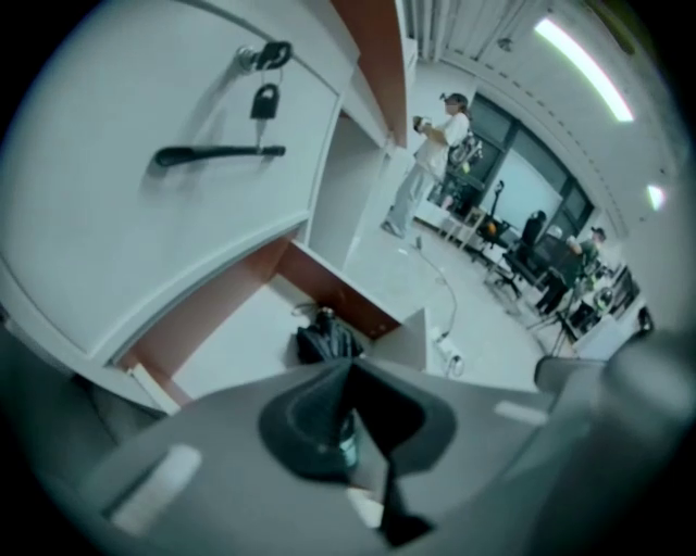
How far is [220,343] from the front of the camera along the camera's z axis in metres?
0.205

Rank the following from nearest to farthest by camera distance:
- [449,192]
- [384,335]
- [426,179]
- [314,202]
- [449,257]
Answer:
[314,202]
[384,335]
[426,179]
[449,257]
[449,192]

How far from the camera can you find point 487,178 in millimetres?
2034

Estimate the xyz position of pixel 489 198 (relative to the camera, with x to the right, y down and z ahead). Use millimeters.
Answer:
(2480, -1433, 2196)

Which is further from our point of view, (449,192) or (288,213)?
(449,192)

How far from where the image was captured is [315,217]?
792 mm

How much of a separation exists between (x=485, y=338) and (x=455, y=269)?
2.837ft

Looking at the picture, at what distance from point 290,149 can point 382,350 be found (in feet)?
1.186

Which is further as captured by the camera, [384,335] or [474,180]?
[474,180]

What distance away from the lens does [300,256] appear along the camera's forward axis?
0.299 metres

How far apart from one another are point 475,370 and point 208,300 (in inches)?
43.20

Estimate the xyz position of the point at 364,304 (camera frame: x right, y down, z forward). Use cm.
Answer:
(3.0, 5.1, 31.7)

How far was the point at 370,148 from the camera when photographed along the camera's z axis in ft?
1.820

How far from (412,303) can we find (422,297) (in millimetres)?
133

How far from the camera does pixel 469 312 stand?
1062 mm

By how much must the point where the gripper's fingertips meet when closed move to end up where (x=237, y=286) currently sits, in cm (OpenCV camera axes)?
(-16.9, -4.3, 9.9)

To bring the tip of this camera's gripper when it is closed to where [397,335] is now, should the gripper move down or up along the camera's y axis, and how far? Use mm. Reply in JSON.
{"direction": "down", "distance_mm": 58}

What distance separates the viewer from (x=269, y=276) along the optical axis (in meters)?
0.305

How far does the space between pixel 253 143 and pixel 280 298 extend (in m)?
0.267

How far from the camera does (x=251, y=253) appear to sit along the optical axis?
0.636 ft

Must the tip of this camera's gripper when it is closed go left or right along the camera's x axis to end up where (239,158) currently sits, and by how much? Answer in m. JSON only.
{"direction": "left", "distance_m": 0.094}

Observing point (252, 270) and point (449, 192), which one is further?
point (449, 192)

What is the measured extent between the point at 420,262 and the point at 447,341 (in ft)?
2.686

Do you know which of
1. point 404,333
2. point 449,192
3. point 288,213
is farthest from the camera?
point 449,192

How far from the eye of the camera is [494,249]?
7.415 ft

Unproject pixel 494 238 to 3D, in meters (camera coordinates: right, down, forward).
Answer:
(2.113, -0.595, 1.900)

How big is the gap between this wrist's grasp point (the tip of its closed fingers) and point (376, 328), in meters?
0.245
